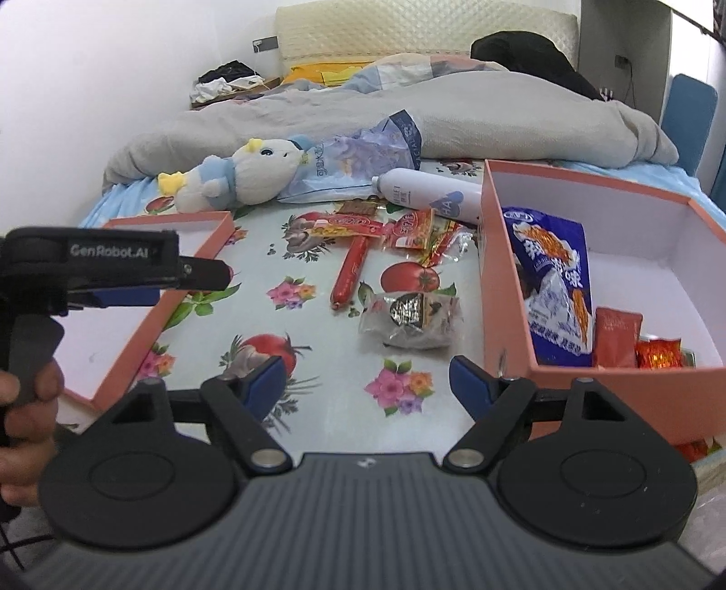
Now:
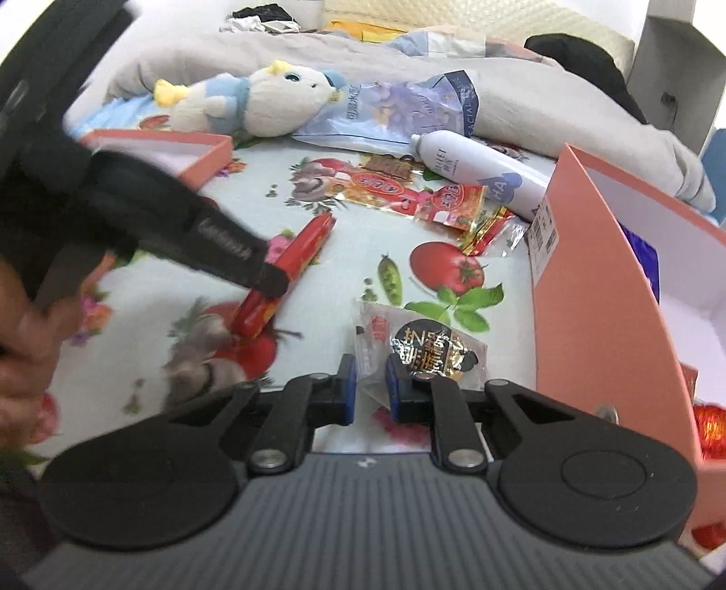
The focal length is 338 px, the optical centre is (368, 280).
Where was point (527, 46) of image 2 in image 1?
[472, 51]
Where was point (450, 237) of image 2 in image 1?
[411, 256]
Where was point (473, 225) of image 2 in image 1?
[426, 243]
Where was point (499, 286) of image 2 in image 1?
[452, 285]
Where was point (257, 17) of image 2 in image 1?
[222, 78]
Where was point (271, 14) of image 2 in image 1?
[234, 72]
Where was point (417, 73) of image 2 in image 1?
[370, 116]
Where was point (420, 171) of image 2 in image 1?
[383, 206]
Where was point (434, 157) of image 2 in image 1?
[392, 193]
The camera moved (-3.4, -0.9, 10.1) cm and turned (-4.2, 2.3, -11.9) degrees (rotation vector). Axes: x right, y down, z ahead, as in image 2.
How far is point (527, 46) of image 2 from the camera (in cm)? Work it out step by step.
Match in image 1: (472, 51)
Lens distortion: too large to triangulate
Depth: about 100.3 cm
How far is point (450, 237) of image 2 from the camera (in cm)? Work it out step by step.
Match in image 1: (411, 256)
Lens distortion: small
With the camera's turn undone = (411, 256) rotated by (4.2, -2.3, 11.9) degrees = (404, 239)
Parallax in x = 404 - 450 = -46 px
Pixels from centre = 404 - 368 = 36 px
Depth = (focal length * move right - pixels from centre * move ahead) / parallax = (338 * (-3.4) - 36 * 10.1) / (-46) = (-1149.2 - 363.6) / (-46) = -1512.8 / (-46) = 32.9 cm
